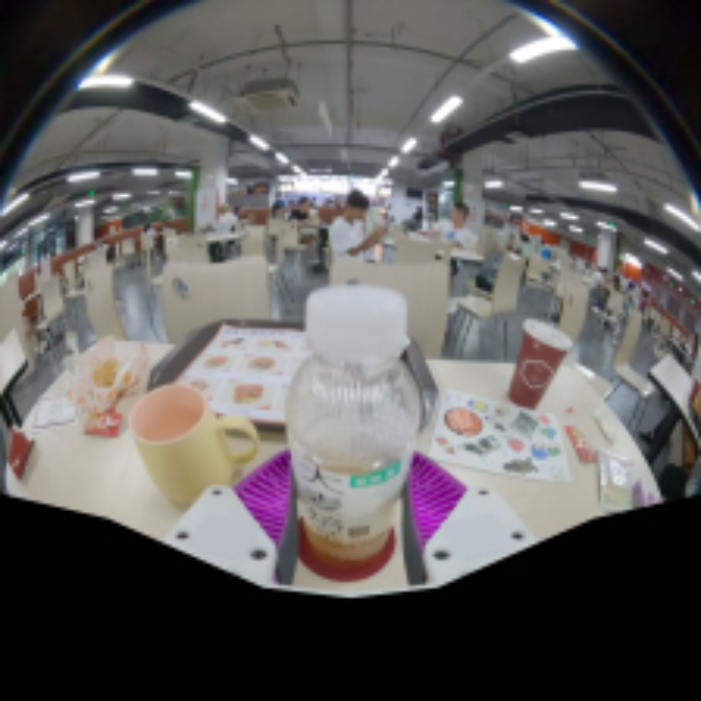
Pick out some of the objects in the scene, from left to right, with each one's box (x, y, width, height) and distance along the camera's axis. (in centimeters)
1. yellow mug: [128, 385, 132, 122]; 17.5 cm
2. dark serving tray: [147, 319, 291, 110]; 39.1 cm
3. beige chair: [163, 257, 109, 87]; 67.3 cm
4. beige chair: [329, 257, 119, 103]; 74.6 cm
5. beige chair: [394, 235, 54, 31]; 159.5 cm
6. beige chair: [454, 253, 72, 107]; 169.4 cm
7. red paper cup: [510, 319, 63, 91]; 32.0 cm
8. beige chair: [560, 279, 28, 65]; 107.3 cm

